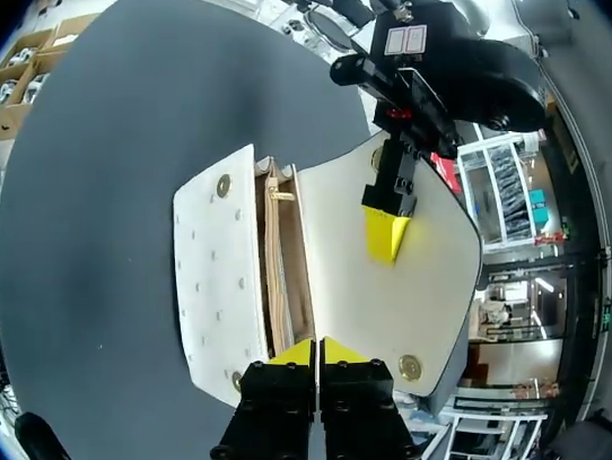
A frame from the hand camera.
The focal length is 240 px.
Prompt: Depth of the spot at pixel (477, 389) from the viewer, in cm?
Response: 204.4cm or so.

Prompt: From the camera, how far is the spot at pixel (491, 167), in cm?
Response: Roughly 206.5cm from the viewpoint.

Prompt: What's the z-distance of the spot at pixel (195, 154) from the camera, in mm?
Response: 274mm, roughly.

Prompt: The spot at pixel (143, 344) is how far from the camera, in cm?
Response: That's 18.9cm.

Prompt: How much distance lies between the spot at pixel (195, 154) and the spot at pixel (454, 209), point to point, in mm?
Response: I'd say 287mm.

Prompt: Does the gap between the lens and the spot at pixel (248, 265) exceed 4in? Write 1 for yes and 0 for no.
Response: 1

